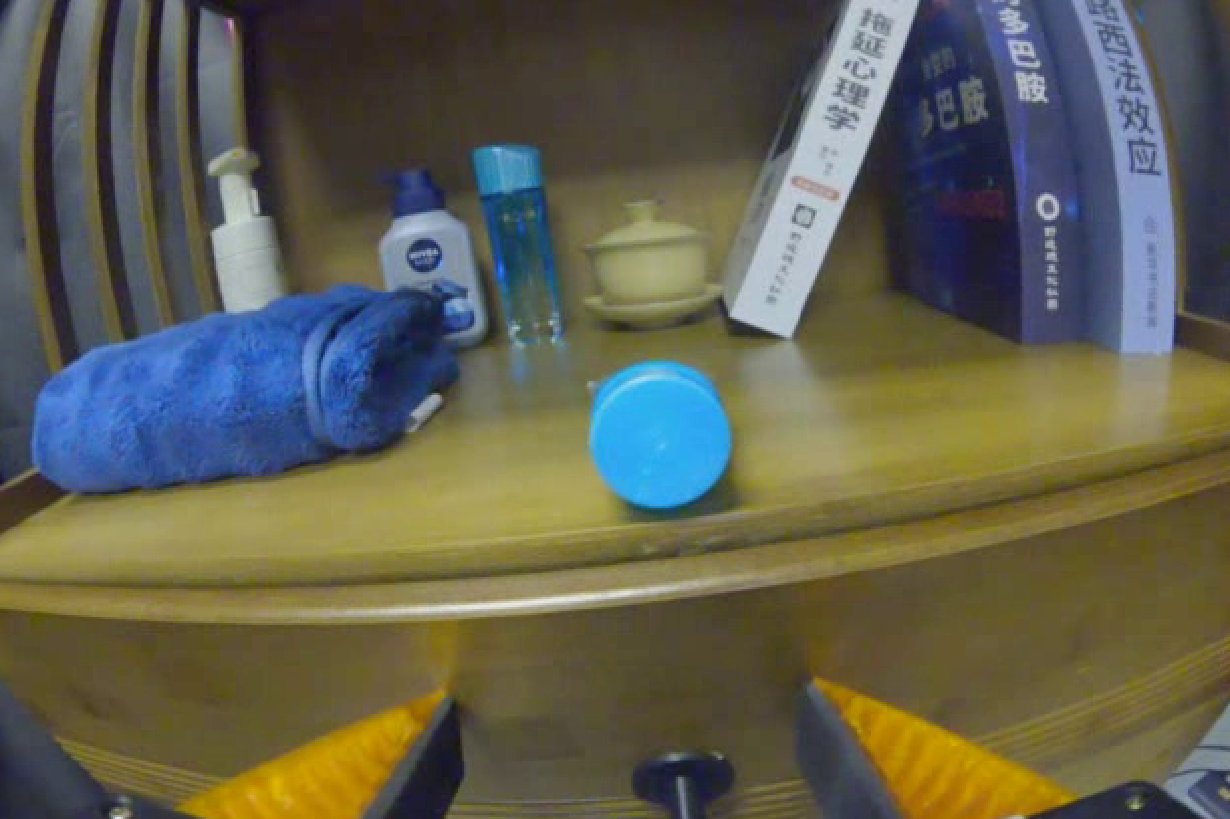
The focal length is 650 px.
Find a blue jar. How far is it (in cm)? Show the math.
Position in the image: (659, 435)
Endpoints: (588, 439), (733, 439)
Size in pixels = 733 - 588 = 145 px
Real size ≈ 3.0 cm
Distance from the camera = focal length * real size / size in pixels = 650 * 3.0 / 145 = 13.4 cm
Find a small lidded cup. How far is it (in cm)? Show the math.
Position in the image: (649, 260)
Endpoints: (590, 264), (709, 264)
Size in pixels = 709 - 590 = 119 px
Real size ≈ 6.9 cm
Distance from the camera = focal length * real size / size in pixels = 650 * 6.9 / 119 = 37.7 cm
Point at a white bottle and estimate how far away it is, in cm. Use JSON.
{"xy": [433, 254], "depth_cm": 37.8}
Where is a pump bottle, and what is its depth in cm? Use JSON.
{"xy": [246, 234], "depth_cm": 34.1}
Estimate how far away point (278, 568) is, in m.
0.141
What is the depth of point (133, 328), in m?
0.270
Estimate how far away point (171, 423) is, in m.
0.183
